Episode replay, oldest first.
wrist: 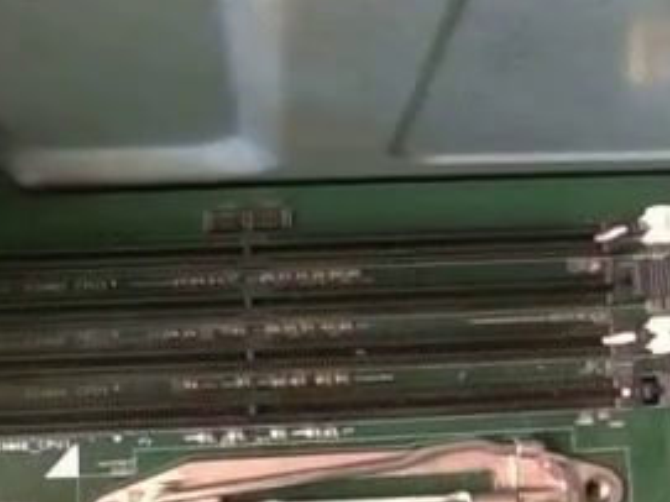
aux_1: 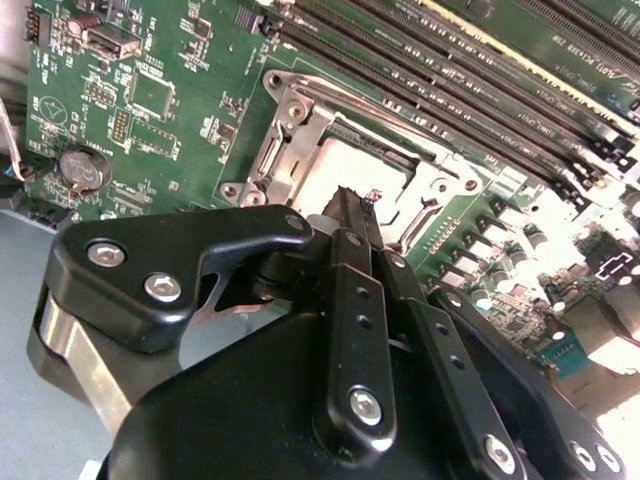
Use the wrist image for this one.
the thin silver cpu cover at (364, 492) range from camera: 18.5 centimetres
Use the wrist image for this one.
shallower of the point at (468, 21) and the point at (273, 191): the point at (468, 21)
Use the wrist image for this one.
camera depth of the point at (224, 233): 19.3 centimetres
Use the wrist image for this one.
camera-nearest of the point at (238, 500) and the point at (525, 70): the point at (525, 70)
